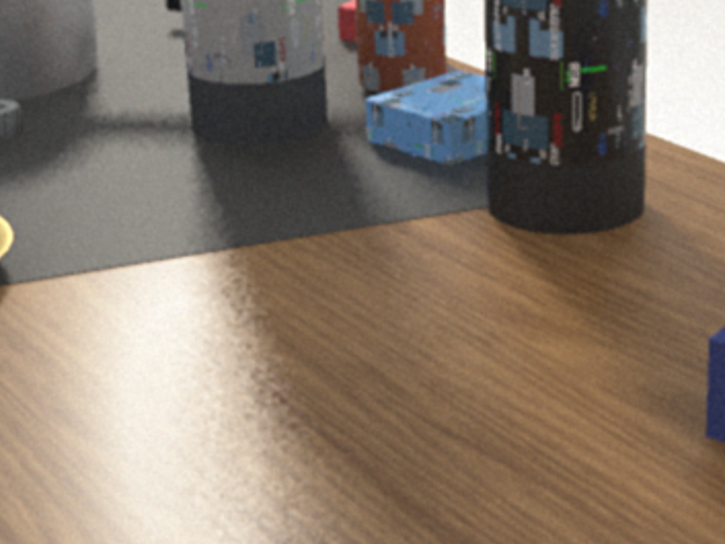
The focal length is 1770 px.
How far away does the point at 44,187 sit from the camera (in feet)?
3.447

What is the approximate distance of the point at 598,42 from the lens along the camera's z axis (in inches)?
35.69

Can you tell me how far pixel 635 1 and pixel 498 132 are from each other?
0.335ft

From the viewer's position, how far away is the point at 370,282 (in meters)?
0.900

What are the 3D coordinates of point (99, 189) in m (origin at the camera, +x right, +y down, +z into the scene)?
(-0.153, -0.048, 1.043)

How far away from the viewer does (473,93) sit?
1.097 m

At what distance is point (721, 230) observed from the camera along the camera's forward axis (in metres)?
0.944

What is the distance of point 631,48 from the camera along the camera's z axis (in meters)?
0.919

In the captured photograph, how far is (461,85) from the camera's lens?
3.655 feet

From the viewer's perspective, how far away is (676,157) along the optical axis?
3.468ft

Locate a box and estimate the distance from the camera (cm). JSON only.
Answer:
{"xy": [432, 118], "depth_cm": 105.5}

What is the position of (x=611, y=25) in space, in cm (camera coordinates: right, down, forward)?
(12.8, -12.7, 90.6)
